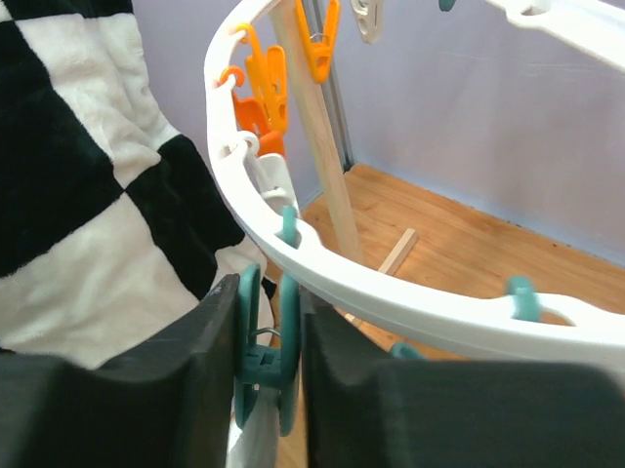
Prompt: Would you say the spot at <496, 195> is behind the teal clip at <289, 323>, depth-wise, from the camera's view?
Response: yes

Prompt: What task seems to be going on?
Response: The gripper seems to be handling a teal clip on a white hanging rack.

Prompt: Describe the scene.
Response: A curved white plastic rack with orange, white and teal clips hanging from it crosses the view, with dark gripper fingers around a teal clip at the bottom. A black and white checkered fabric hangs on the left. Behind are a wooden pole, a brown wooden surface and a pale greyish wall.

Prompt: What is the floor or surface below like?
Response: Light brown wood

